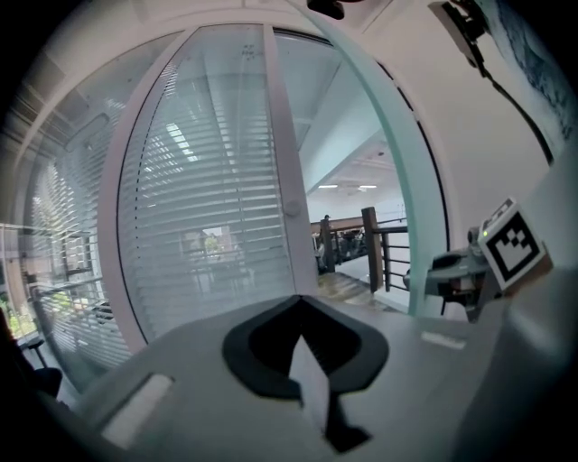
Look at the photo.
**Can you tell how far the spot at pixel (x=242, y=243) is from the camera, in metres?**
0.24 m

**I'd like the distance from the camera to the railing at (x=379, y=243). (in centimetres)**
157 cm

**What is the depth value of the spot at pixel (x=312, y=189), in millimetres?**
3246 mm

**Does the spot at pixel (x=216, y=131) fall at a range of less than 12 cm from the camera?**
no

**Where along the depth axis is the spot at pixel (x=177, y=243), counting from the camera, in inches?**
8 in

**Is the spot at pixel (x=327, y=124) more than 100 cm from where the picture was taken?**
yes

